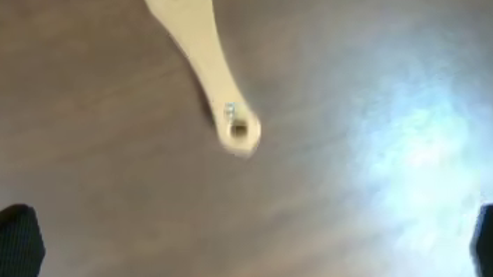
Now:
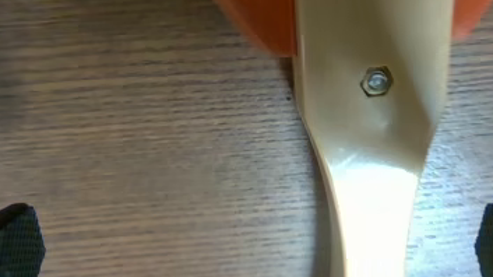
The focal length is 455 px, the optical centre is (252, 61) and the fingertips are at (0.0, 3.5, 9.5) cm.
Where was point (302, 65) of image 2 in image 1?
out of view
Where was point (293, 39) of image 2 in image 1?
out of view
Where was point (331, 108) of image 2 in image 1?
[164, 6]
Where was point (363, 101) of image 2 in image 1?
out of view
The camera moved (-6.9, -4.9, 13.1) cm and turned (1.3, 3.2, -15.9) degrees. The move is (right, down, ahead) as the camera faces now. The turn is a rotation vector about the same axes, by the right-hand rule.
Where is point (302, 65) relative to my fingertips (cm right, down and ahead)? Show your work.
Same point in image 1: out of view, so can't triangulate
Depth by eye ~ 9.8 cm
Right of the camera = (x - centre x) * depth / focal length = (302 - 252) * 9.8 / 455 = 1.1 cm
Down from the camera = (y - centre y) * depth / focal length = (65 - 61) * 9.8 / 455 = 0.1 cm
From the fingertips = (right, down, depth) - fingertips = (1.1, 0.1, 9.8) - (0.0, 3.5, 9.5) = (1.1, -3.4, 0.3) cm
Is that point where the fingertips would close? no
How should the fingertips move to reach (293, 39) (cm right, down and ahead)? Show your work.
Same point in image 1: out of view, so can't triangulate
Depth by eye ~ 9.9 cm
Right of the camera = (x - centre x) * depth / focal length = (293 - 252) * 9.9 / 455 = 0.9 cm
Down from the camera = (y - centre y) * depth / focal length = (39 - 61) * 9.9 / 455 = -0.5 cm
From the fingertips = (right, down, depth) - fingertips = (0.9, -0.5, 9.9) - (0.0, 3.5, 9.5) = (0.9, -4.0, 0.4) cm
Is that point where the fingertips would close? no
